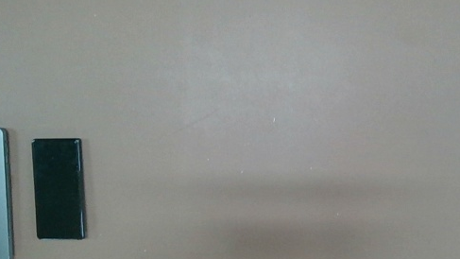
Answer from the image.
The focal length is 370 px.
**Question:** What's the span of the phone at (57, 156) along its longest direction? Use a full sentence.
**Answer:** The real-world length of the phone at (57, 156) comes to approximately 155 mm.

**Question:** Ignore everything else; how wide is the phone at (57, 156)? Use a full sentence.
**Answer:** To grasp the phone at (57, 156), the gripper must open about 76 mm.

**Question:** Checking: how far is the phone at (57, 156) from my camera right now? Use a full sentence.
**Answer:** The phone at (57, 156) appears at a camera distance of 556 mm.

